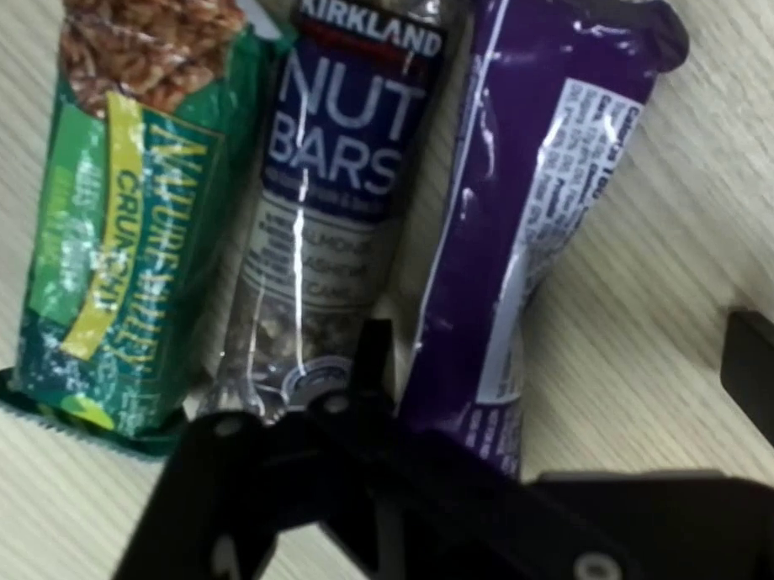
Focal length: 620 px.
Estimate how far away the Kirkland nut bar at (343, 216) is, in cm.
13.8
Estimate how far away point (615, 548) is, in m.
0.074
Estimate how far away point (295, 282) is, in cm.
14.0
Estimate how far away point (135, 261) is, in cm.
13.6
